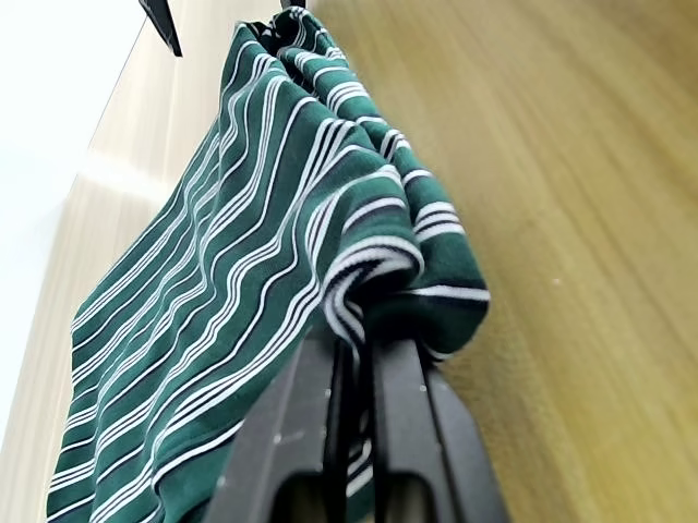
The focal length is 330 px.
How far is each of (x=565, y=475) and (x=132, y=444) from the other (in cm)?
22.1

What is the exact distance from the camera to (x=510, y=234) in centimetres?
10.9

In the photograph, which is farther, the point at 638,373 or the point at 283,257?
the point at 283,257

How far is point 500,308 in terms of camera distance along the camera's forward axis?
106 millimetres

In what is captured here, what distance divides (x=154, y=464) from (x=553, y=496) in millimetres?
137

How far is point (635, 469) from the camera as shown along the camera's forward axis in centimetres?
7.8

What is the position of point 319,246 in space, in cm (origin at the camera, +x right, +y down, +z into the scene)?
(-1.1, -1.0, 10.6)

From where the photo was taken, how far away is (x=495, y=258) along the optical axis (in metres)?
0.11

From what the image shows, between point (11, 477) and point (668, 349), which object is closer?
point (668, 349)

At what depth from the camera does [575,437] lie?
3.40 inches

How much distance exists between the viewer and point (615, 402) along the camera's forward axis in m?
0.08

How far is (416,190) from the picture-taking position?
0.294 feet

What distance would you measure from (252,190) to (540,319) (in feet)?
0.47

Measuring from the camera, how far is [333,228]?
0.09 meters

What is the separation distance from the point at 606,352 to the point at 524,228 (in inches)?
1.68

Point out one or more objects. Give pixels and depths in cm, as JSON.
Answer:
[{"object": "bunched cloth", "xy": [371, 251], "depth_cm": 7.0}]

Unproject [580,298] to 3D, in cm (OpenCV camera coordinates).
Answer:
(6.4, 0.5, 9.3)

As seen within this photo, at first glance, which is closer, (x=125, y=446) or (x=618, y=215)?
(x=618, y=215)
